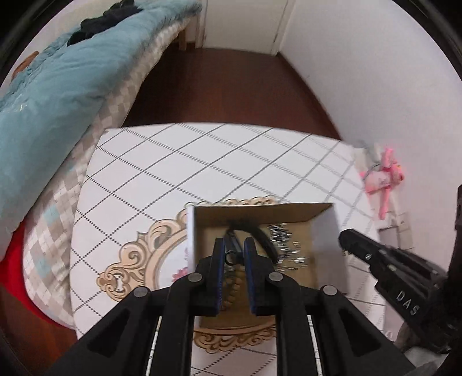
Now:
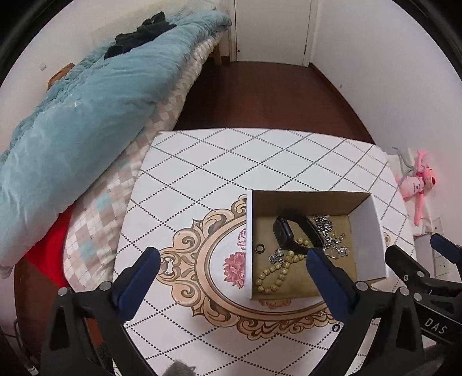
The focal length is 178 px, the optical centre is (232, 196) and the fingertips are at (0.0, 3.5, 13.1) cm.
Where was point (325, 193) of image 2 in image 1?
[278, 205]
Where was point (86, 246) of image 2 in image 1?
[41, 264]
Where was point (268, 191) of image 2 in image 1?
[212, 207]
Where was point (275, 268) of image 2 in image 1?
[226, 284]
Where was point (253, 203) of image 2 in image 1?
[195, 220]
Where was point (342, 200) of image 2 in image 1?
[300, 209]
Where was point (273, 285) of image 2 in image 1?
[225, 301]
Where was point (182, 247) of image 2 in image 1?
[129, 263]
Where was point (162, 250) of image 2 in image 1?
[111, 266]
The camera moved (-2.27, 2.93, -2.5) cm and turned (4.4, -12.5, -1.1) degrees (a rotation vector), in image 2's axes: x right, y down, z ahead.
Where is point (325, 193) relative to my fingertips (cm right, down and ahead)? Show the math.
In image 1: (278, 205)
Lens distortion: noticeable, but triangulation still works here
With the camera's turn undone = (278, 205) rotated by (-4.4, 12.5, 1.1) degrees = (323, 222)
Parallax in y = 222 − 193 = 29 px
Pixels from centre = 222 − 196 = 26 px
Depth = (focal length × move down − pixels from centre × move ahead) / parallax = (178 × 2.93 − 26 × (-2.5)) / 29 = (521.54 − (-65)) / 29 = 586.54 / 29 = 20.2 cm
Right of the camera ≈ 11.7 cm
Down from the camera ≈ -0.4 cm
Offset = (right, down, depth) − fingertips = (11.7, -0.4, 20.2) − (0.0, 3.5, 13.1) = (11.7, -3.9, 7.1) cm
Between the fingers? no
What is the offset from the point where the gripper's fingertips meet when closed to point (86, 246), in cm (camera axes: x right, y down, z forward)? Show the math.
In image 1: (41, 264)
Lens distortion: too large to triangulate
Estimated depth ≈ 20.7 cm
Right of the camera ≈ -23.8 cm
Down from the camera ≈ 8.1 cm
Offset = (right, down, depth) − fingertips = (-23.8, 8.1, 20.7) − (0.0, 3.5, 13.1) = (-23.8, 4.6, 7.6) cm
Between the fingers? no
